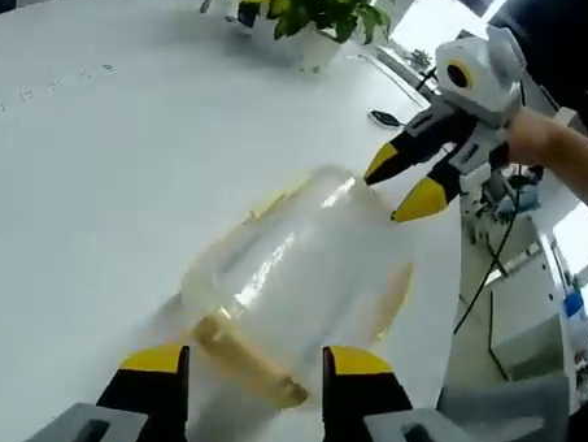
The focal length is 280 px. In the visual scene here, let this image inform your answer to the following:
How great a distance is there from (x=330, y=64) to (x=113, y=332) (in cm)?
80.0

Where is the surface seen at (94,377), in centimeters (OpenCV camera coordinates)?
(-11.9, 9.9, 11.5)

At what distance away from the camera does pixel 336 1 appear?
0.38 meters

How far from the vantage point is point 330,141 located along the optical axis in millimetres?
407

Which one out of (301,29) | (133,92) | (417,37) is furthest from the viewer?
(417,37)

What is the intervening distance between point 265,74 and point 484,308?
2.85 meters

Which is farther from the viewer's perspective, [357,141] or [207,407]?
[357,141]

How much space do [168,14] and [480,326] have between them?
2.91 m

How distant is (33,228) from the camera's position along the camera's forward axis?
13.7 cm

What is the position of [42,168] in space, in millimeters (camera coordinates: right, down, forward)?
(-217, -47, 161)

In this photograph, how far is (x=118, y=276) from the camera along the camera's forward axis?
0.529 ft

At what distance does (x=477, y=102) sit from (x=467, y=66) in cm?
3.2

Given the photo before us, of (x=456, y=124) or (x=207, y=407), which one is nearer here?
(x=207, y=407)

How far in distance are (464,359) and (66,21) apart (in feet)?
8.74

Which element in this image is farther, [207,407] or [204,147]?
[204,147]

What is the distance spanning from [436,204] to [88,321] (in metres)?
0.26

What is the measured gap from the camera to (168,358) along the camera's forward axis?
0.09m

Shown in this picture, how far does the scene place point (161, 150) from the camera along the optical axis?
0.790ft

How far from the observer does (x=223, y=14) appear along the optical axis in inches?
24.01

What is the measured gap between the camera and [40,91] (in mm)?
194

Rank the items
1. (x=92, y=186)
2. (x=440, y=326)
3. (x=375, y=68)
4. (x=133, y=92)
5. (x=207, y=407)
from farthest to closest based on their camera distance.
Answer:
(x=375, y=68) > (x=440, y=326) > (x=133, y=92) > (x=92, y=186) > (x=207, y=407)

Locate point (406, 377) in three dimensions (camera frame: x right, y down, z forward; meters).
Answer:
(0.121, 0.159, 0.234)

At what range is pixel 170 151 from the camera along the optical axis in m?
0.24
